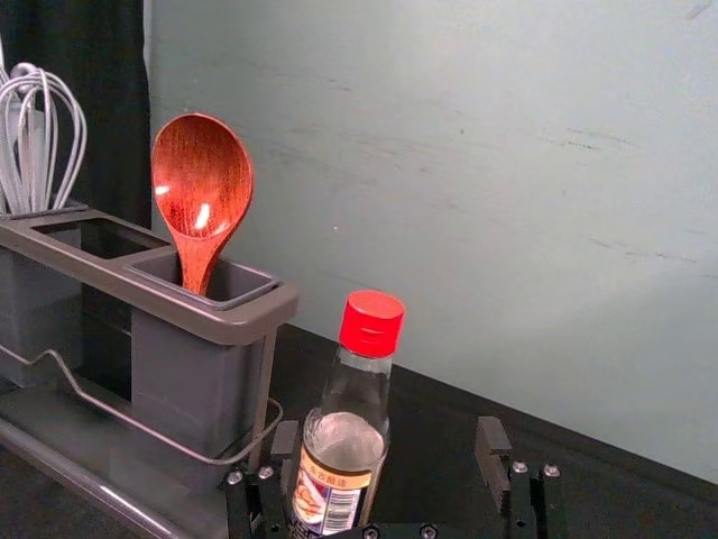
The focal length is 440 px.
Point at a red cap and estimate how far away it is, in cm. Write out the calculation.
Pixel: (373, 320)
Edges: (343, 317), (400, 330)
Apparent size = √((400 - 343)² + (330 - 317)²) = 58 px
True size ≈ 2.8 cm
Depth = focal length · true size / apparent size = 440 · 2.8 / 58 = 21.2 cm
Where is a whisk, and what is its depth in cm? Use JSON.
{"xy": [28, 126], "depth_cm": 25.8}
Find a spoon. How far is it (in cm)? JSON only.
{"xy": [200, 160], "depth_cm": 24.4}
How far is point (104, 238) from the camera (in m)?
0.27
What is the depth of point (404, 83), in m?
0.69
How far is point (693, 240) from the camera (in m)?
0.60
